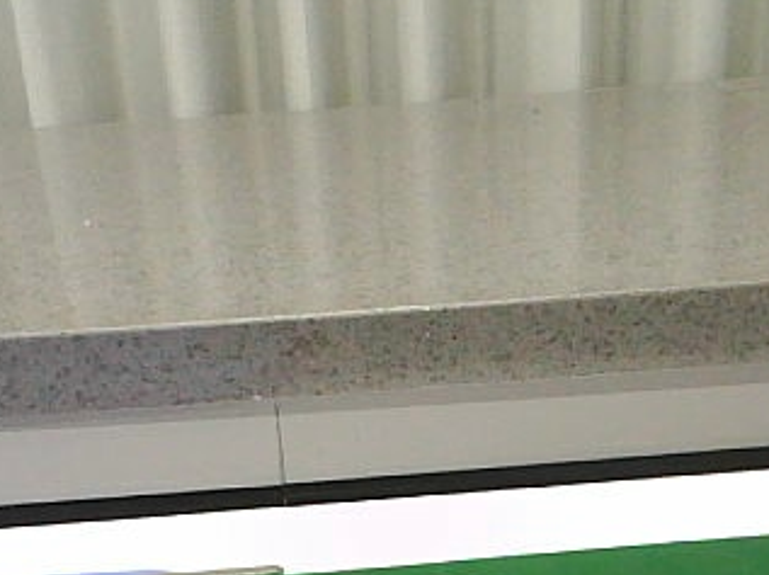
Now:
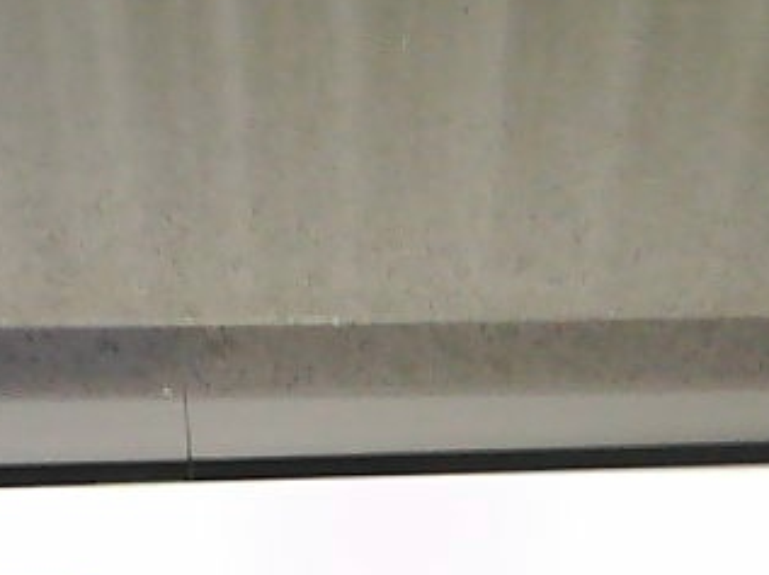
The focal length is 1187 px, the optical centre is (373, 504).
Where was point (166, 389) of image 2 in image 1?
[257, 396]
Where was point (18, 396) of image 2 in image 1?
[108, 413]
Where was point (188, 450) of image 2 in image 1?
[280, 470]
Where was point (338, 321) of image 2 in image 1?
[428, 311]
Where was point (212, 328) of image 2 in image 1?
[301, 325]
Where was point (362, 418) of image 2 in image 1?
[460, 420]
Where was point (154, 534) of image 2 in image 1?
[248, 543]
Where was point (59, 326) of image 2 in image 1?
[148, 331]
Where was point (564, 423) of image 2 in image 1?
[674, 417]
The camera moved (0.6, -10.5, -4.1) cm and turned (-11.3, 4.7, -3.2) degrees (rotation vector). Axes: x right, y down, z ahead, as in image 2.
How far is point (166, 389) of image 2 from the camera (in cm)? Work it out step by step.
Same point in image 1: (257, 396)
Lens distortion: small
With the camera's turn undone = (257, 396) rotated by (11.3, -4.7, 3.2) degrees = (164, 140)
Parallax in y = 140 - 389 = -249 px
Pixels from centre = 140 - 504 = -364 px
Depth = (focal length * move down - pixels from centre * move ahead) / parallax = (1187 * (-10.5) - (-364) * (-4.1)) / (-249) = (-12463.5 - 1492.4) / (-249) = -13955.9 / (-249) = 56.0 cm
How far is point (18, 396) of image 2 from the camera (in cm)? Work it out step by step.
Same point in image 1: (108, 413)
Lens distortion: small
With the camera's turn undone = (108, 413) rotated by (11.3, -4.7, 3.2) degrees = (4, 147)
Parallax in y = 147 - 396 = -249 px
Pixels from centre = 147 - 504 = -357 px
Depth = (focal length * move down - pixels from centre * move ahead) / parallax = (1187 * (-10.5) - (-357) * (-4.1)) / (-249) = (-12463.5 - 1463.7) / (-249) = -13927.2 / (-249) = 55.9 cm
